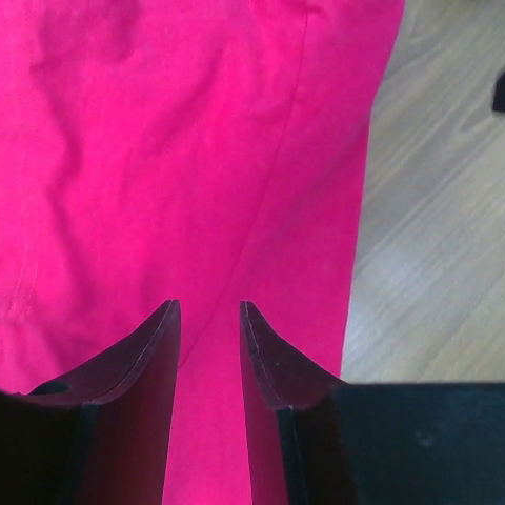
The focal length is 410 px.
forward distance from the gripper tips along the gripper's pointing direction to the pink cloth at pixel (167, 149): 0.102 m
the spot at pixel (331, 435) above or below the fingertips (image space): Below
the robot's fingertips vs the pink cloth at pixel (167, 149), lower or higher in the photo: Lower
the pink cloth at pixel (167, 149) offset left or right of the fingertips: Left: 0.024 m
